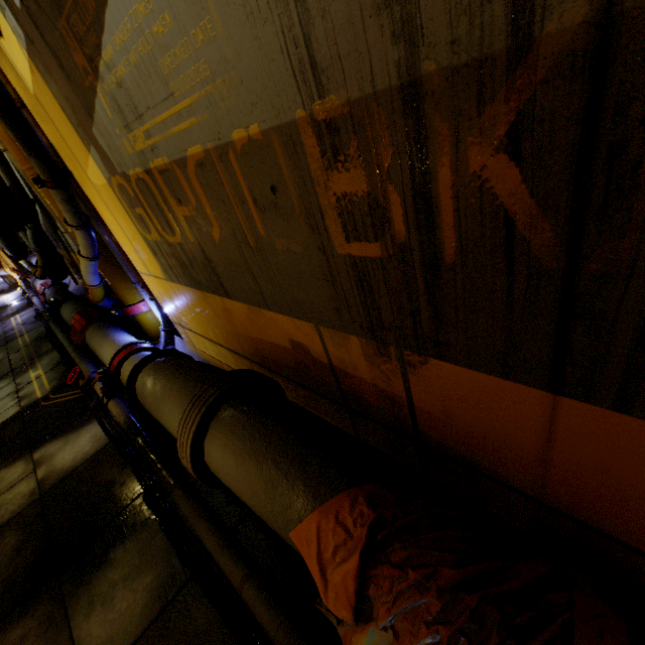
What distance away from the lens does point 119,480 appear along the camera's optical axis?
452cm

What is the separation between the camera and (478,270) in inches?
56.2

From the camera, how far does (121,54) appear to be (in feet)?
7.28

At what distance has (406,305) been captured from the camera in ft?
6.05

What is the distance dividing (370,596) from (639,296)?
1.72 metres

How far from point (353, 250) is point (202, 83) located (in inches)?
51.5

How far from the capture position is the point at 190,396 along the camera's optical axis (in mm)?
2727

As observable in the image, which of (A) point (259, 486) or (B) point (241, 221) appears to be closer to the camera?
(A) point (259, 486)

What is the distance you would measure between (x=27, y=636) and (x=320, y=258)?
4730 millimetres

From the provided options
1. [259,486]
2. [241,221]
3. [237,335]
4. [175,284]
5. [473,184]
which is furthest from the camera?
[175,284]

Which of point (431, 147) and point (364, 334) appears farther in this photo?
point (364, 334)

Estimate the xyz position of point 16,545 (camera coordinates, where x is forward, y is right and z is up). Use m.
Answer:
(4.12, -3.91, -2.86)

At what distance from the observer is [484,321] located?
1564 mm

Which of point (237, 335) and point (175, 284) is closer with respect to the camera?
point (237, 335)

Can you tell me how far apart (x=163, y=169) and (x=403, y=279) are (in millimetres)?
2364

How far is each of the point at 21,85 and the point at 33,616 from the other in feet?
19.6

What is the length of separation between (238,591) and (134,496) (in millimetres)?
2252

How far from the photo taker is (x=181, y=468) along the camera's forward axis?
4.37 m

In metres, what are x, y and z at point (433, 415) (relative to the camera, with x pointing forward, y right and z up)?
(2.30, 0.80, -0.67)

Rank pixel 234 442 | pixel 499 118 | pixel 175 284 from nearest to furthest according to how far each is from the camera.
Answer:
pixel 499 118
pixel 234 442
pixel 175 284

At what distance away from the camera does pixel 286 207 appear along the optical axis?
2021 millimetres

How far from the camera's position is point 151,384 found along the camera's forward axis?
133 inches

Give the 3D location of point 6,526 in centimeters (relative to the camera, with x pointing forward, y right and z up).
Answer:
(443, -434, -280)
